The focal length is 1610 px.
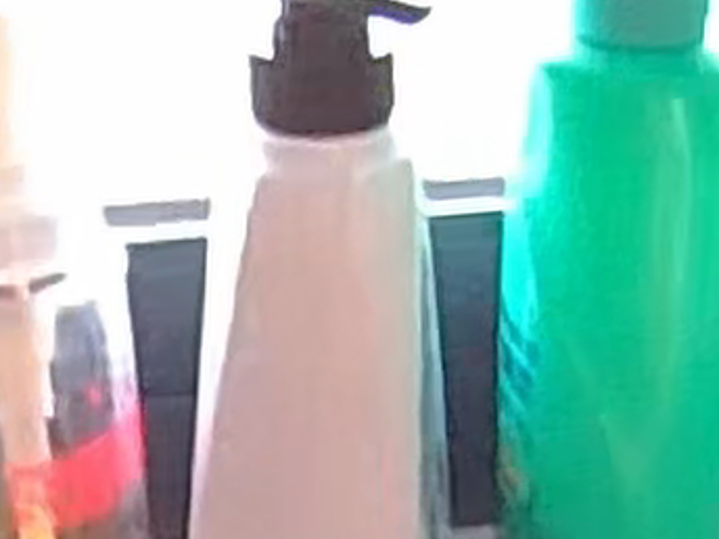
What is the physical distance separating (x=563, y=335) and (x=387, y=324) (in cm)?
4.9

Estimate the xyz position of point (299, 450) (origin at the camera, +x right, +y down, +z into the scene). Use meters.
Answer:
(-0.014, 0.043, 0.391)

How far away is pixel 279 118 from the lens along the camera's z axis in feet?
1.226

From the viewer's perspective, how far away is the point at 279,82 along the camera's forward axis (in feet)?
1.222

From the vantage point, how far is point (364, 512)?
39.7 centimetres

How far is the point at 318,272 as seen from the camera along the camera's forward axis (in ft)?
1.247

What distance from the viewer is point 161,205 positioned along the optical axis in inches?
15.63

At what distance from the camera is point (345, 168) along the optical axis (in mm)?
376

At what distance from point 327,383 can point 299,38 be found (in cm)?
8.2

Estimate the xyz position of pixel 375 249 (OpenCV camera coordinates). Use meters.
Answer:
(0.004, -0.005, 0.382)

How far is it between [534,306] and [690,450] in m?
0.054

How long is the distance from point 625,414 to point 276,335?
93 mm

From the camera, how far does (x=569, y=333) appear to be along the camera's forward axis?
1.332 feet

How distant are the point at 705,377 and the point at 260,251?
0.116 m

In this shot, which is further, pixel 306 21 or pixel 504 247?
pixel 504 247

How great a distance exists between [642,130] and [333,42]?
0.256 feet

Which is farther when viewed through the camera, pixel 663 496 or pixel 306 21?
pixel 663 496

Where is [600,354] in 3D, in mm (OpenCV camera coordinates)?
(61, 21, 404)

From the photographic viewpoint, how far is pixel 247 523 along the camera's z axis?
0.399 m

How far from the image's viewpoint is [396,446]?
15.53 inches
